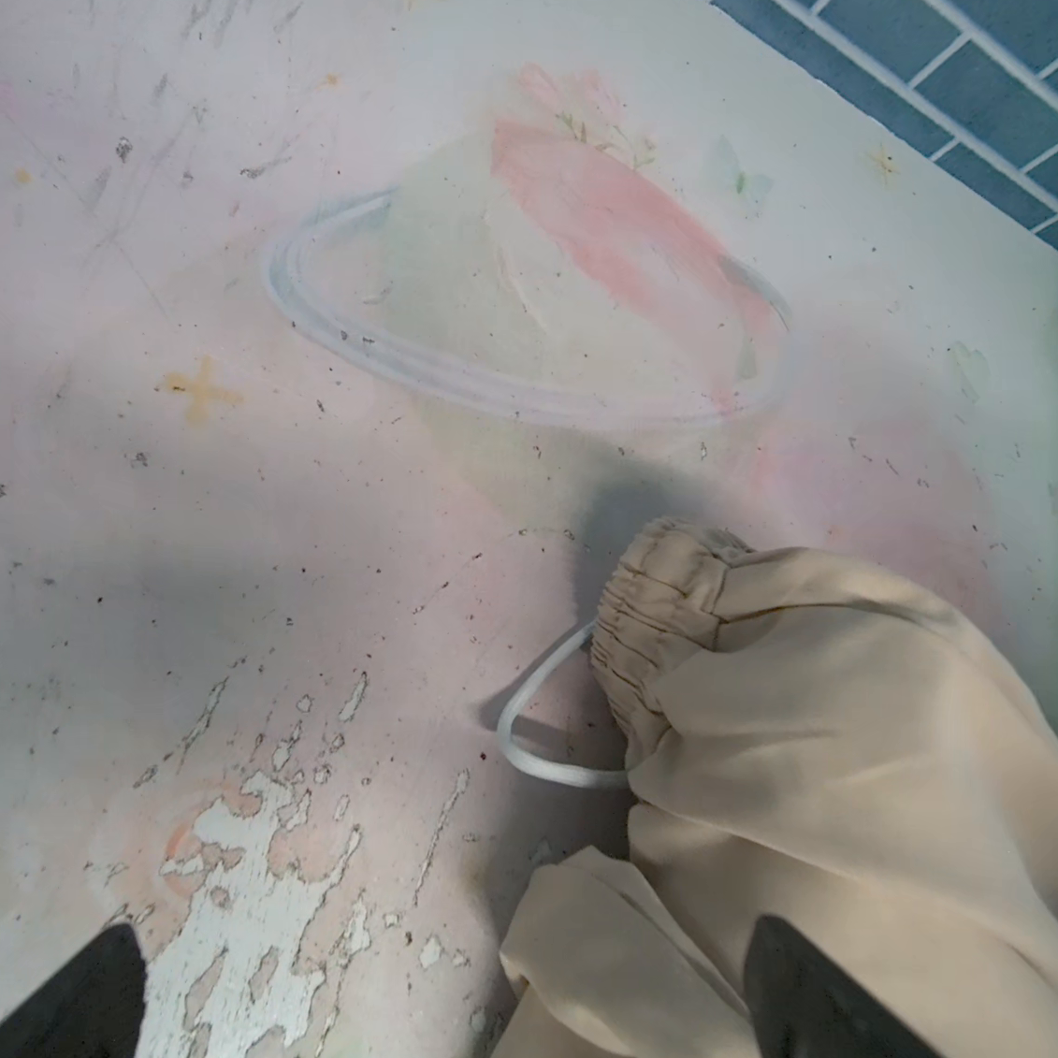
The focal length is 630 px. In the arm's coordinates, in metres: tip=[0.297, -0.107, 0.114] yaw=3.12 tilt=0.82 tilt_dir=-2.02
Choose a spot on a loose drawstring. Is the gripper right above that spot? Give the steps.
Loose drawstring: pixel (557, 771)
Going straight down, the gripper lands at: (288, 857)
Error right in the image ≈ 0.095 m
Error up in the image ≈ 0.021 m
Image right, in the arm's axes = (cos(yaw), sin(yaw)) = (cos(3.12), sin(3.12)) = (-1.000, 0.022)
Image up, in the arm's axes = (-sin(yaw), cos(yaw)) = (-0.022, -1.000)
Move = error right · image right + error up · image up = 0.095 · (-1.000, 0.022) + 0.021 · (-0.022, -1.000) = (-0.095, -0.019) m
Target = tip + move = (0.297, -0.107) + (-0.095, -0.019) = (0.202, -0.126) m
Length of the move = √((-0.095)² + (-0.019)²) = 0.097 m
Lined up (within 0.02 m)? 0.097 ≥ 0.02, so no
